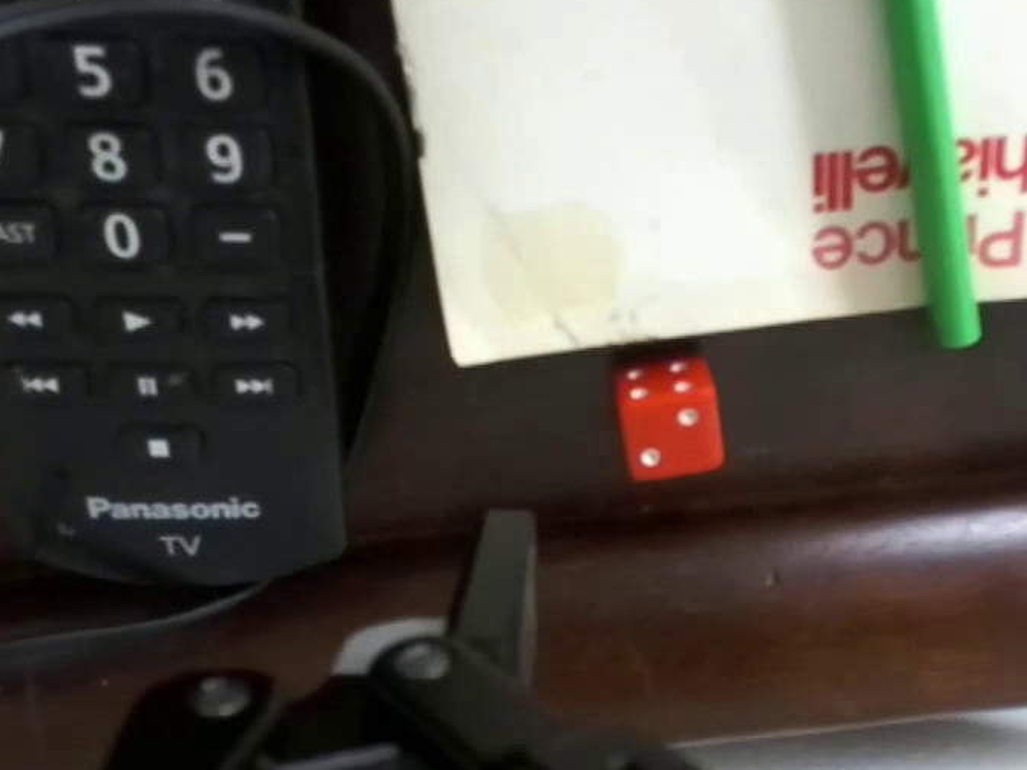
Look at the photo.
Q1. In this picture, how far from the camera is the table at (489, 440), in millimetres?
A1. I'd say 196 mm.

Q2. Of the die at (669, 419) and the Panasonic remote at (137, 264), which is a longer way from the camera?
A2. The die is more distant.

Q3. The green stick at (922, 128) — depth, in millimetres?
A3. Roughly 167 mm.

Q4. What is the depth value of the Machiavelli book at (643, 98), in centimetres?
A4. That's 16.7 cm.

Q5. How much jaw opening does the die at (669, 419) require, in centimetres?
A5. Close to 1.7 cm.

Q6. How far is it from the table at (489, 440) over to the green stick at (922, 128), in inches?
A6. 3.4 in or so.

